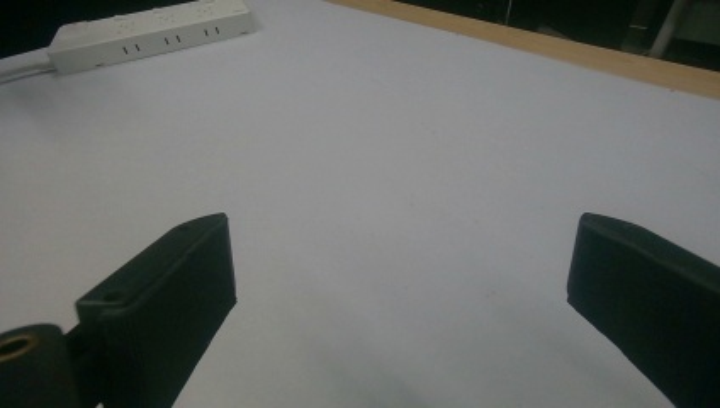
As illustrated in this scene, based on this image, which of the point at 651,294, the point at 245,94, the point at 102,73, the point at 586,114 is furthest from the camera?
the point at 102,73

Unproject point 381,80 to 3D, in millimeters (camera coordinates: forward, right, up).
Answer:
(337, 20, 112)

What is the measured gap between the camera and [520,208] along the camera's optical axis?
21.4 centimetres

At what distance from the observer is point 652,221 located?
0.656ft

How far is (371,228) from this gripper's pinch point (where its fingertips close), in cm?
9.7

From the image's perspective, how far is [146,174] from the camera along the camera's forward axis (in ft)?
0.845

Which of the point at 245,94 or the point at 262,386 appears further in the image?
the point at 245,94

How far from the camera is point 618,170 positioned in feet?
0.759

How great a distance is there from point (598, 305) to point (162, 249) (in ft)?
0.306

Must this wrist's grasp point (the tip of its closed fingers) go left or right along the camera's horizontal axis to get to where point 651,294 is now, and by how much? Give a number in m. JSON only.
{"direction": "right", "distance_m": 0.046}

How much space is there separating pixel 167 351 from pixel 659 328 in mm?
90

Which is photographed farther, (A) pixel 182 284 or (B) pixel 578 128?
(B) pixel 578 128

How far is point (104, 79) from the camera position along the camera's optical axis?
381mm

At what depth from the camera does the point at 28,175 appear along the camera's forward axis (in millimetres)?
265

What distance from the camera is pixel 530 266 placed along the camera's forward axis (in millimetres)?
185

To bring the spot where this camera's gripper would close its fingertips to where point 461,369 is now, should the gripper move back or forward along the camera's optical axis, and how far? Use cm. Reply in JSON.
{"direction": "forward", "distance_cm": 3.8}

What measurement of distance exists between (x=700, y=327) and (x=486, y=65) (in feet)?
1.072

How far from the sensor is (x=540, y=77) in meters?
0.323

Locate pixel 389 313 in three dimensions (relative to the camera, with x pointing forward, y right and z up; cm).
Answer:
(17.1, 1.4, -5.1)

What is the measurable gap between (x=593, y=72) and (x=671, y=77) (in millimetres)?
63

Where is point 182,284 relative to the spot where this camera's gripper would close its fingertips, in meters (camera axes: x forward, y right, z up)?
(-0.043, -0.042, -0.009)

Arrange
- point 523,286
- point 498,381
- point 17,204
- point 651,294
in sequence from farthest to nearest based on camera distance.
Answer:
1. point 17,204
2. point 523,286
3. point 498,381
4. point 651,294

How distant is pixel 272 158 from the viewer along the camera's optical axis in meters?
0.262

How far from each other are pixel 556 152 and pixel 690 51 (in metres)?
1.673

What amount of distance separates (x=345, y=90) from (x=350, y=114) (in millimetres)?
41

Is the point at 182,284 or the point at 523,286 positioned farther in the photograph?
the point at 523,286

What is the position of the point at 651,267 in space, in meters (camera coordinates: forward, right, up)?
(0.068, 0.054, -0.012)
